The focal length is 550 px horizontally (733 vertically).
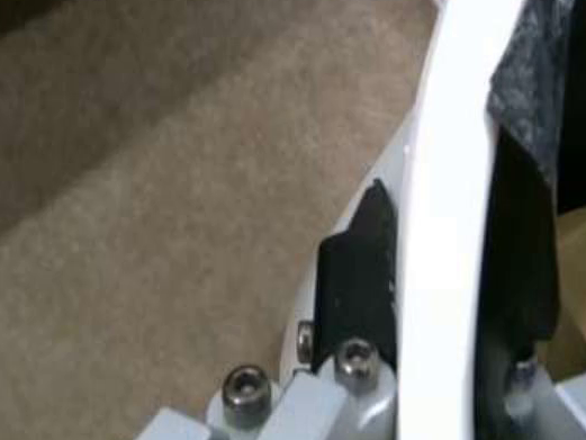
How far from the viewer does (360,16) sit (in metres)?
0.589

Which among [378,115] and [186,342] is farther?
[378,115]

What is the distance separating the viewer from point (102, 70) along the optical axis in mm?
511

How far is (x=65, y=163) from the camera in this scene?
0.472 m

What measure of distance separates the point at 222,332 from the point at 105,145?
0.524 feet

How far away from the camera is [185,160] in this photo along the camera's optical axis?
49.2 cm

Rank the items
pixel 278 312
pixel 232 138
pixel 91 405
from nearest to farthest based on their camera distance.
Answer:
pixel 91 405 → pixel 278 312 → pixel 232 138

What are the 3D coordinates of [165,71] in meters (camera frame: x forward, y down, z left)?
(0.522, -0.103, 0.116)

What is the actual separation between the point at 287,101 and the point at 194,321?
7.31 inches

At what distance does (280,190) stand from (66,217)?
0.573 feet

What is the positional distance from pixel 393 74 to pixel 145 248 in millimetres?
282

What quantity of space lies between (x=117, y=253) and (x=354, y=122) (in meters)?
0.236

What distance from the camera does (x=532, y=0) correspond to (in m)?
0.085

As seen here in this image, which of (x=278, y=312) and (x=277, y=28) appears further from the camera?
(x=277, y=28)

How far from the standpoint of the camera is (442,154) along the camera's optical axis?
85 mm

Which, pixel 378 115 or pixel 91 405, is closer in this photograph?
pixel 91 405

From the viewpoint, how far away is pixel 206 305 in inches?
17.65

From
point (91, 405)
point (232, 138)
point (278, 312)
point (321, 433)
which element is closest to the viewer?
point (321, 433)

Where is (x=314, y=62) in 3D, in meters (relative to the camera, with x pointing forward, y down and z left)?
(0.555, -0.119, -0.023)

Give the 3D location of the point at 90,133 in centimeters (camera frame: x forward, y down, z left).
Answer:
(48.6, -5.5, 17.1)

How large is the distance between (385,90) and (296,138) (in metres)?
0.108

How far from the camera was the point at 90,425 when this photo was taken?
1.324 ft

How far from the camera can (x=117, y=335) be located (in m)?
0.429
